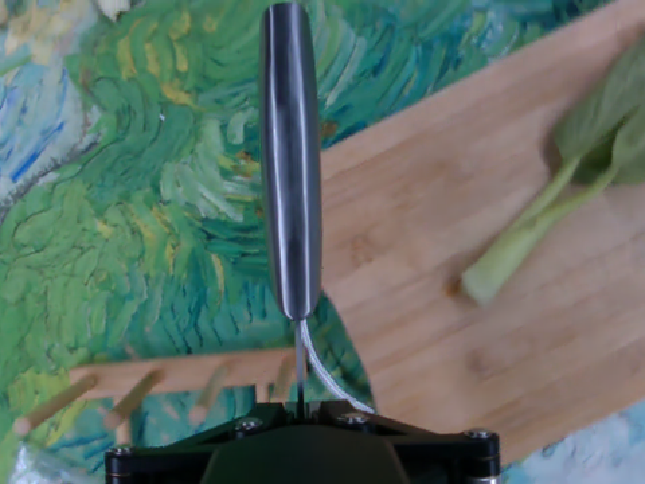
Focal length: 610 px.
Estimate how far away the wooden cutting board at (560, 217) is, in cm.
37.4
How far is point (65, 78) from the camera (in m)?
0.387
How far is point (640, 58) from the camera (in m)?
0.355
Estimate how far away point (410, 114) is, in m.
0.368
